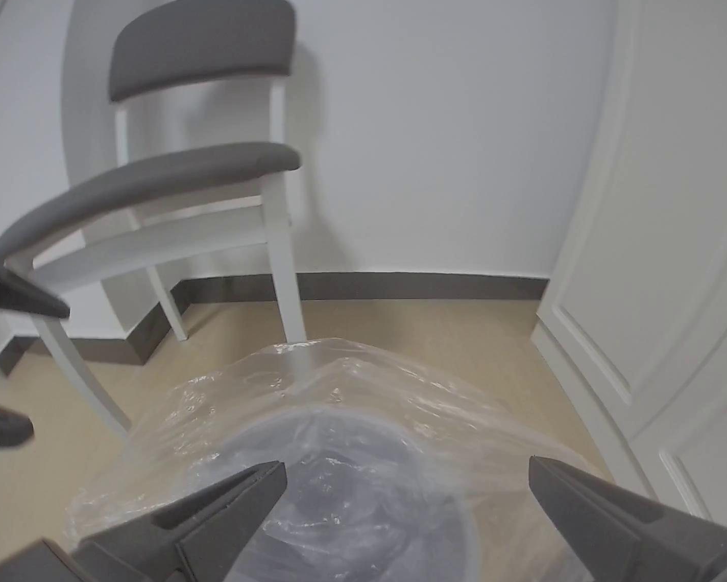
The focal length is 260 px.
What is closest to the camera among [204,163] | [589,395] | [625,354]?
[204,163]

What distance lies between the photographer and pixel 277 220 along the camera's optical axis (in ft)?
0.87

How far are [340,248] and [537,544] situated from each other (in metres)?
0.80

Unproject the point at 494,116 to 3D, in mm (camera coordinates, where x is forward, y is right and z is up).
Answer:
(555, 306, 447)

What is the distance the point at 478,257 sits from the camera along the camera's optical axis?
76.2cm

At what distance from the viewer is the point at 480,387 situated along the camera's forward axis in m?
0.52

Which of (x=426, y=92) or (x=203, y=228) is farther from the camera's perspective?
(x=426, y=92)

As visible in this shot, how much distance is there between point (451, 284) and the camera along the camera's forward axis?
812mm

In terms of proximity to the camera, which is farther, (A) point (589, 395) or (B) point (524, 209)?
(B) point (524, 209)

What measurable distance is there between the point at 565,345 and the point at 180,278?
1.08 m

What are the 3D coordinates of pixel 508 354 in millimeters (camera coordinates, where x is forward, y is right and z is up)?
(607, 377, -158)

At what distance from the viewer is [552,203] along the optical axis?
65.5cm

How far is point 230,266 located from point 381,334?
477 mm

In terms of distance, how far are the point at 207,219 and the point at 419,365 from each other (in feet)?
1.66

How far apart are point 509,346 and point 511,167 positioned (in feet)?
1.60

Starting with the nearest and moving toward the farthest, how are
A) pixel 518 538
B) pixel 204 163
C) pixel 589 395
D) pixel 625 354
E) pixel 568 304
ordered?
pixel 204 163 → pixel 518 538 → pixel 625 354 → pixel 589 395 → pixel 568 304

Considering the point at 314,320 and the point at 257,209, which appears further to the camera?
the point at 314,320

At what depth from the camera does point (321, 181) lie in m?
0.67

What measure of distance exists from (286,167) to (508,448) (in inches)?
21.43

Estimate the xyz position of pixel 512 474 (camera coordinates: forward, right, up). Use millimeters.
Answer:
(338, 251, -312)

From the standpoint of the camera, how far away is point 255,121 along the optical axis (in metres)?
0.58

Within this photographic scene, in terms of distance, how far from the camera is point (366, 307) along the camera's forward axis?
797 millimetres

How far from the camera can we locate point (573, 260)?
0.48m
